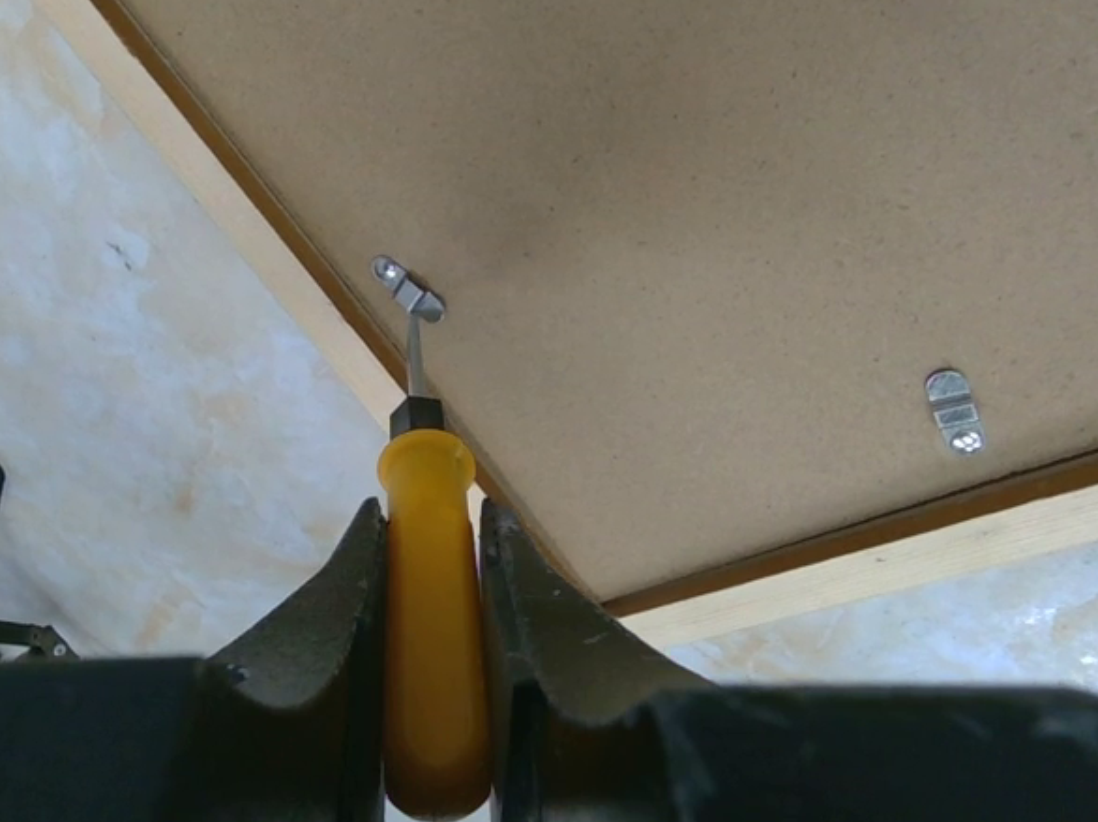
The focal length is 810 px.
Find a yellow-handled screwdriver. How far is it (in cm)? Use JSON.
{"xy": [433, 706], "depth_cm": 9.9}
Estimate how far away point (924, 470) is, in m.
0.188
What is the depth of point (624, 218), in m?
0.183
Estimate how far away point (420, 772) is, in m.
0.095
